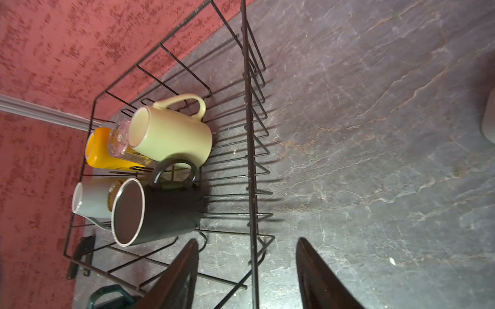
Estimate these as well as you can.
To reach the black mug @ column 158, row 208 in this image, which way should the yellow mug @ column 165, row 133 go vertically?
Down

At a 8 in opening, is the black mug @ column 158, row 208 narrow enough for the gripper fingers? (Y/N)
Y

To place the black mug @ column 158, row 208 at the horizontal centre of the image, should we move it left or right?
Right

In this wrist photo, which way must the yellow mug @ column 165, row 133 be shifted sideways to sit at the horizontal centre?
Right

